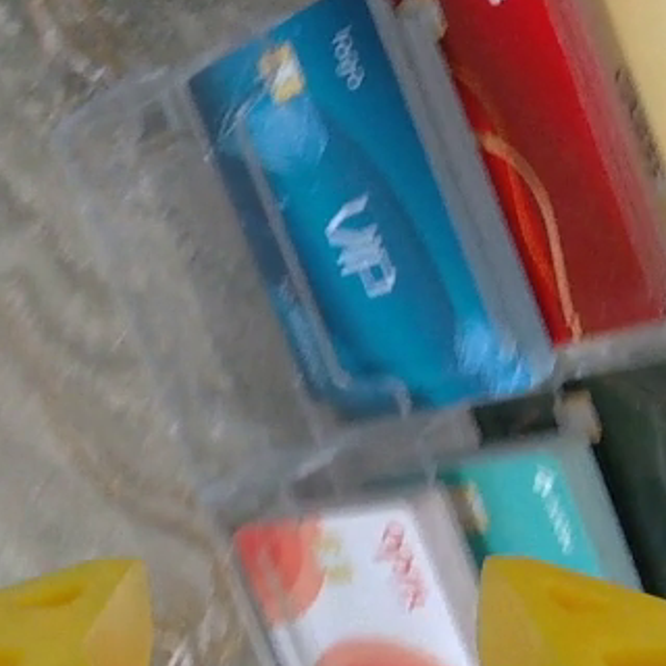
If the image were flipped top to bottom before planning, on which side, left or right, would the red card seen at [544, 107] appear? right
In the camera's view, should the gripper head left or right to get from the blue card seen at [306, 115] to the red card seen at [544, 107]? right
